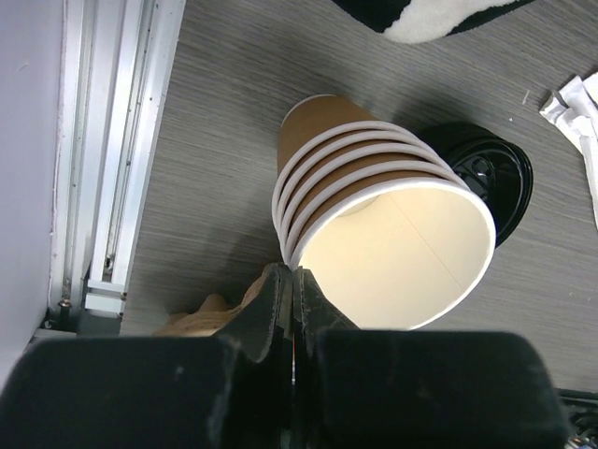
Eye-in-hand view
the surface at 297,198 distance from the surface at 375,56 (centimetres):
14.6
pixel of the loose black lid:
491,179
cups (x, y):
374,207
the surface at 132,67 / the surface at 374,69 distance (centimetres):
16.0
